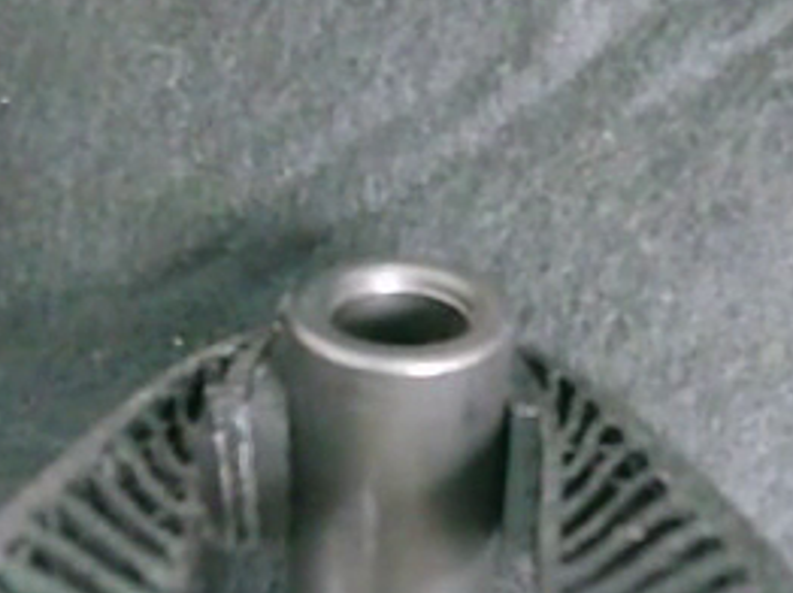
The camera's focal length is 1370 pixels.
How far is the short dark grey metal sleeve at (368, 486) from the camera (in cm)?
11.6
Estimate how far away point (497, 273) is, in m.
0.136
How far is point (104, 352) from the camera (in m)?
0.141
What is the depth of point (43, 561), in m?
0.094
